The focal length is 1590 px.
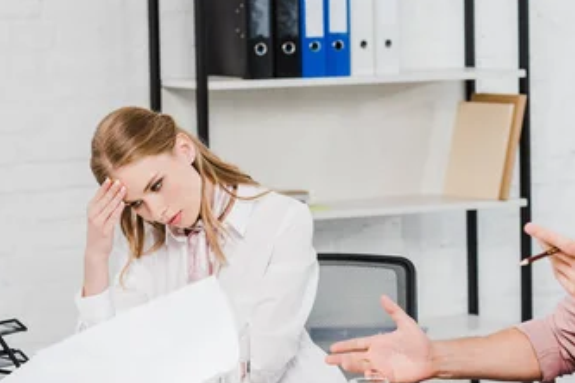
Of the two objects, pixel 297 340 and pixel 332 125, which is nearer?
pixel 297 340

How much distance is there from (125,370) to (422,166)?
7.48 ft

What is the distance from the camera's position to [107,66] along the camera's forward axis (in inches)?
156

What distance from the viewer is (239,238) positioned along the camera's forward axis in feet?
10.5

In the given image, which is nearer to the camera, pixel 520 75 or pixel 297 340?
pixel 297 340

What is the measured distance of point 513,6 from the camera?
4.41 m

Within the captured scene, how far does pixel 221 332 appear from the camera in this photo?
215cm

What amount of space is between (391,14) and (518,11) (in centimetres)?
48

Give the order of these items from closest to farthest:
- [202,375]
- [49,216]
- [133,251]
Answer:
[202,375] → [133,251] → [49,216]

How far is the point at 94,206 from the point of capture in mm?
3101

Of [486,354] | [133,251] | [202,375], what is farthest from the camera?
[133,251]

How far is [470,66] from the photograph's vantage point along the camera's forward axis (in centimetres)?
436

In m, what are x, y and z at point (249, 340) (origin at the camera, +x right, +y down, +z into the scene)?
(-0.07, 0.27, 2.82)

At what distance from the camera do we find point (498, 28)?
4403 mm

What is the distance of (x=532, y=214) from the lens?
4.47 m

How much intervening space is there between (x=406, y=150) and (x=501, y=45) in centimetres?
41

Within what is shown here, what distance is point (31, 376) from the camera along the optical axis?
229cm

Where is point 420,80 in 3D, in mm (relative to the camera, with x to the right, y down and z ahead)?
(335, -281, 4001)

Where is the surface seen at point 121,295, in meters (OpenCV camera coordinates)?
(-0.33, 0.21, 3.17)

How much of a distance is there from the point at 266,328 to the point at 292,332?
0.05 meters

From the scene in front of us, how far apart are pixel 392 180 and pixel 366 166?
9 cm

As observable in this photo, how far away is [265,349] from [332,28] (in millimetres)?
1112

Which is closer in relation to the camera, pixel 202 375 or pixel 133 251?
pixel 202 375
